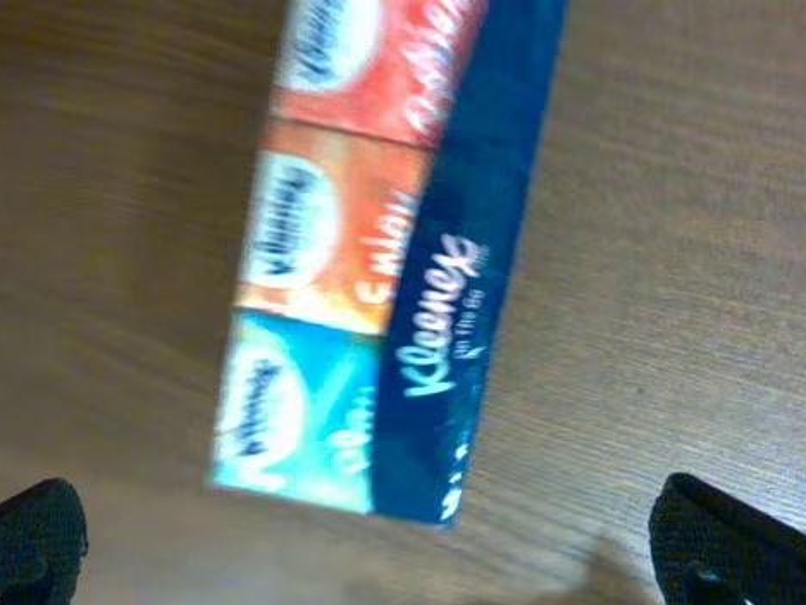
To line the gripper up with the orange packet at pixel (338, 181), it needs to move 1 centimetre to the left.
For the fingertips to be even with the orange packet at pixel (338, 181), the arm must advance 8 centimetres.
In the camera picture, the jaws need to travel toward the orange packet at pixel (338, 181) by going up.
